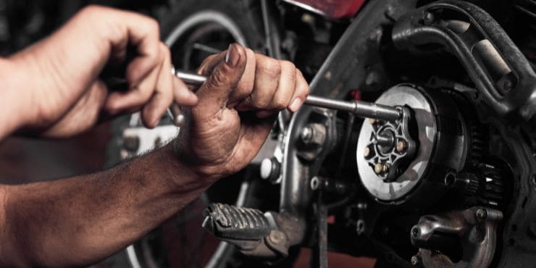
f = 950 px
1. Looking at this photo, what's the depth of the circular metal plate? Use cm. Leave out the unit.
91.8
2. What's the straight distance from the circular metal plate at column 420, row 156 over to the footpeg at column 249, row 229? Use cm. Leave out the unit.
20.4
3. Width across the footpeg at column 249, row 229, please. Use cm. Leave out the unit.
4.8
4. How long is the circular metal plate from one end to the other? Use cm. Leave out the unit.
11.2
